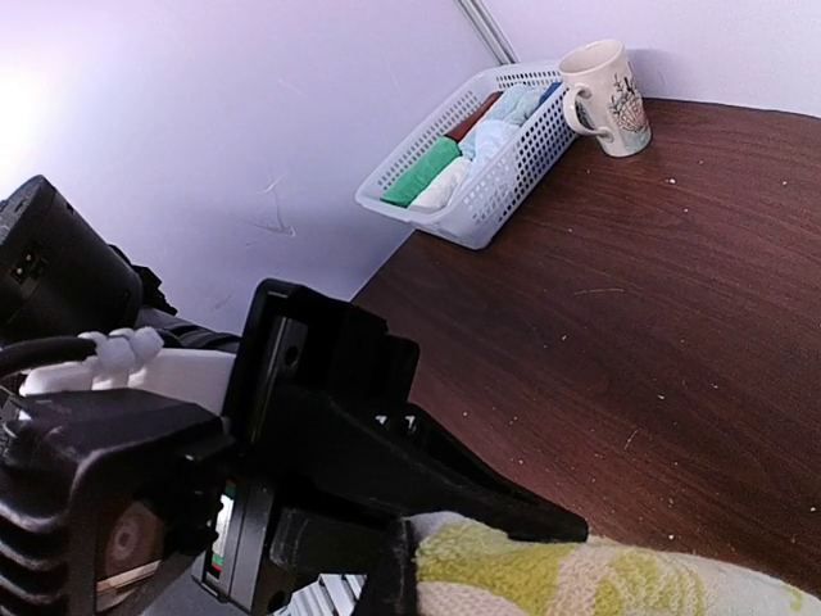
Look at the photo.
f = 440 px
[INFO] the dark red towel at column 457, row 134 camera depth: 26.3 inches
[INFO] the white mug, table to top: 5.4 inches
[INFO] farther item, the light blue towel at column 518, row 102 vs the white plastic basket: the light blue towel
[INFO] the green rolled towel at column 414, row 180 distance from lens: 25.9 inches
